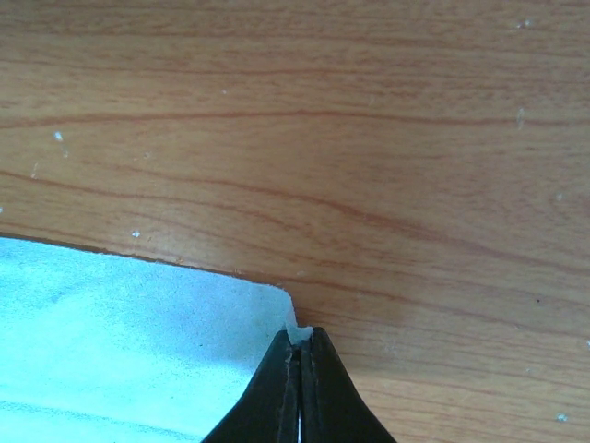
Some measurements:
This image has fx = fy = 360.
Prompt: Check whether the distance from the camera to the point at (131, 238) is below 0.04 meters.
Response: no

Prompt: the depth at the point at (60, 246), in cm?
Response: approx. 9.1 centimeters

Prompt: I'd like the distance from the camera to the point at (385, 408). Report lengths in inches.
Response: approx. 4.0 inches

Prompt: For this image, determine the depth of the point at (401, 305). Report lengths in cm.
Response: approx. 9.3 centimeters

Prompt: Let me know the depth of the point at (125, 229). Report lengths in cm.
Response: approx. 9.0 centimeters

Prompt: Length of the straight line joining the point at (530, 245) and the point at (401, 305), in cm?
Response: approx. 3.5 centimeters

